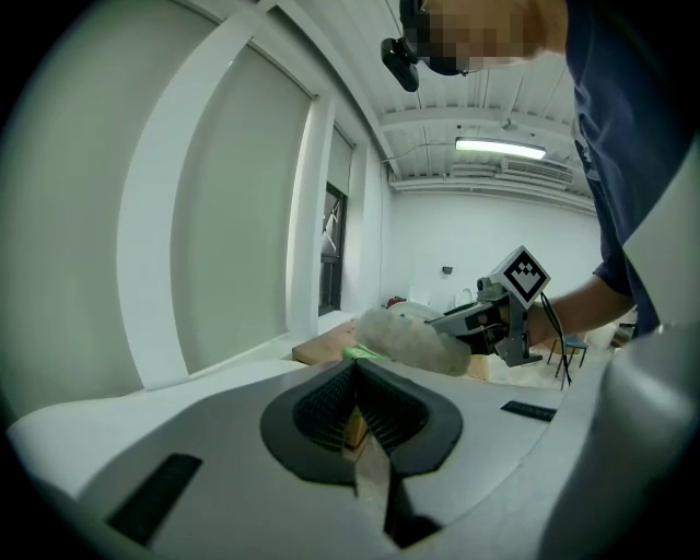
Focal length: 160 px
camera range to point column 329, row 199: 1.75 meters
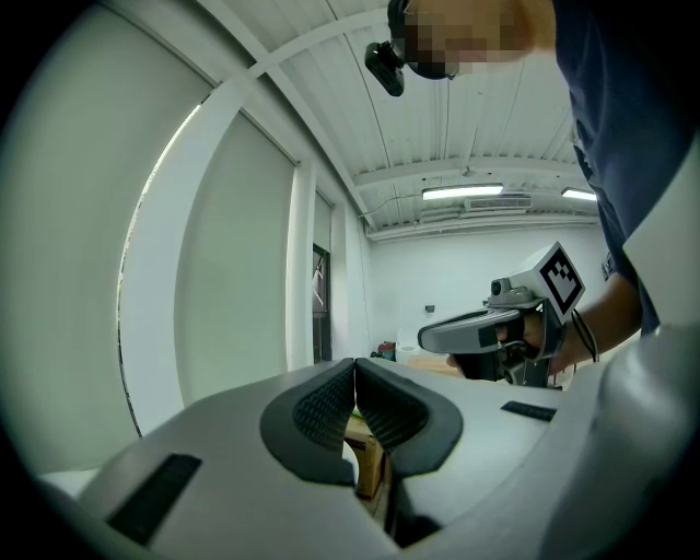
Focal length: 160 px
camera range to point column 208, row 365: 0.61 meters
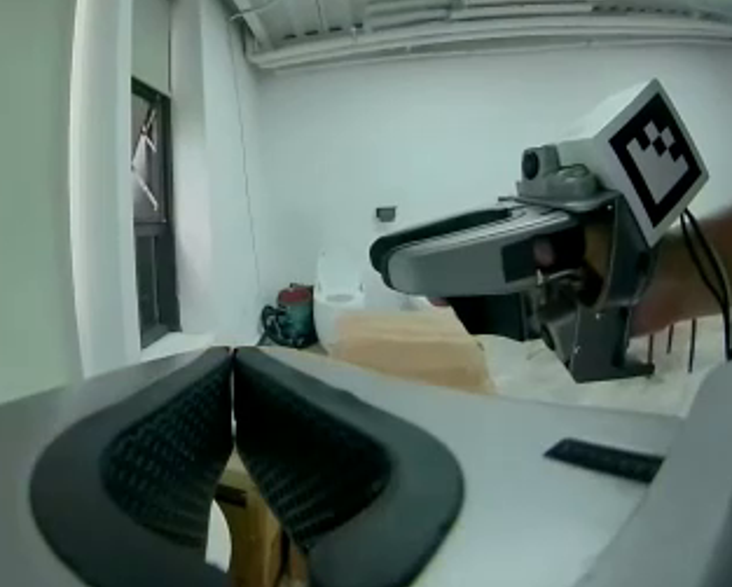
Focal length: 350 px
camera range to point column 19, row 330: 0.74 meters
